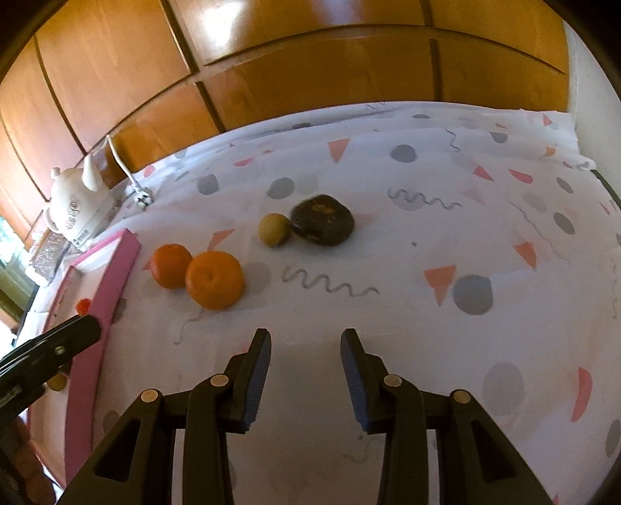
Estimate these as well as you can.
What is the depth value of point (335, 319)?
13.9 cm.
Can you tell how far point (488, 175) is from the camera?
18.2 cm.
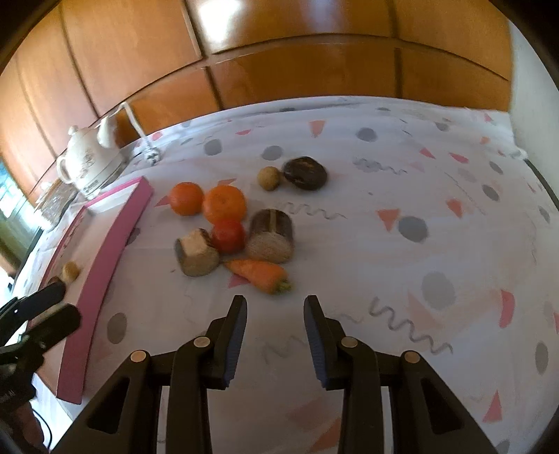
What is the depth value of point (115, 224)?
19.7 cm.
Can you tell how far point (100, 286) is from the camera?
16.3 cm.
